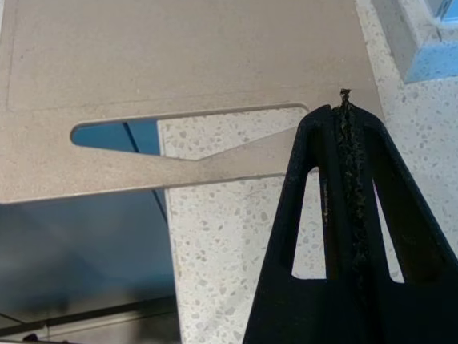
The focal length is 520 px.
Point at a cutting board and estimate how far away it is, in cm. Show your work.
Position in the image: (179, 7)
Edges: (2, 26), (359, 26)
Apparent size = 359 - 2 = 357 px
Physical size ~ 23.4 cm
Distance = focal length * physical size / apparent size = 520 * 23.4 / 357 = 34.1 cm
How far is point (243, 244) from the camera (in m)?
0.283
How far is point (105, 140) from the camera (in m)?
0.302
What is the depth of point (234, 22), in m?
0.344
